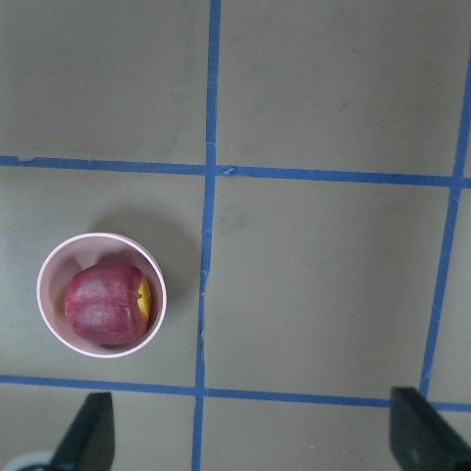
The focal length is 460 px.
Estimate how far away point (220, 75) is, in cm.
41.9
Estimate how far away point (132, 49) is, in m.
0.418
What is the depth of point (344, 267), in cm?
45.2
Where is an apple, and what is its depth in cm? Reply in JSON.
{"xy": [109, 296], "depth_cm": 40.5}
